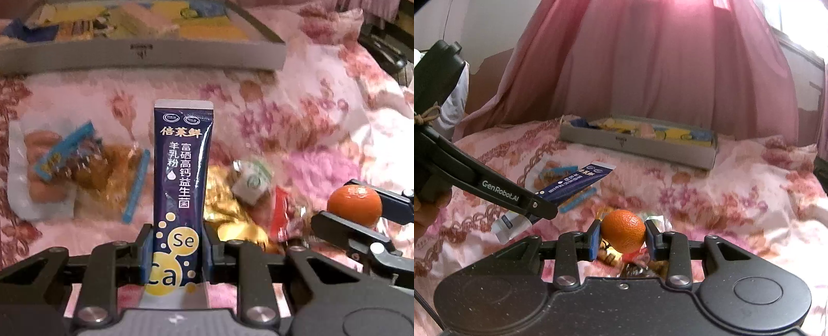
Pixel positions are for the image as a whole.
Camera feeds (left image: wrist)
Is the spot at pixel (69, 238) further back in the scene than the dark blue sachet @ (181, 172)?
yes
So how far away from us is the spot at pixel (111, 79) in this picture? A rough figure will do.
28 centimeters
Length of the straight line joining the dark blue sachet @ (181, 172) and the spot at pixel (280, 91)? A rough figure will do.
23 centimeters
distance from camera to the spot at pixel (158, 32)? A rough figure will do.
32 centimeters
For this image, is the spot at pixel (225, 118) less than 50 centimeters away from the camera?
yes
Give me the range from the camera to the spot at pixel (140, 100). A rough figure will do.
28 centimeters
